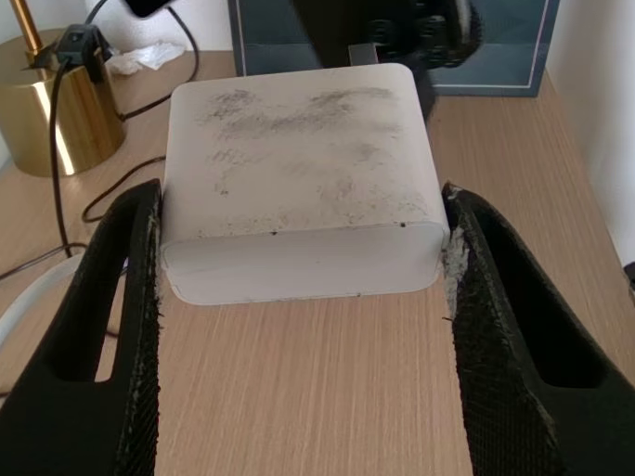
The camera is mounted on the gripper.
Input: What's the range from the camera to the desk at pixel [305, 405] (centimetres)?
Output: The depth is 39.5 centimetres.
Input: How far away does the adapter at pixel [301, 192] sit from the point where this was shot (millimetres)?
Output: 123 millimetres, roughly.
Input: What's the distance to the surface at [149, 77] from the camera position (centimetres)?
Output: 76.6 centimetres, roughly.
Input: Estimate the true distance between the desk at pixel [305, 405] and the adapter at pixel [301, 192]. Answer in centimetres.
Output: Just about 29.6 centimetres.
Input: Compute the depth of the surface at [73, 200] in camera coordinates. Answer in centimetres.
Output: About 58.6 centimetres from the camera.
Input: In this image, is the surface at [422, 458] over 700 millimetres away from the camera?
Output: No
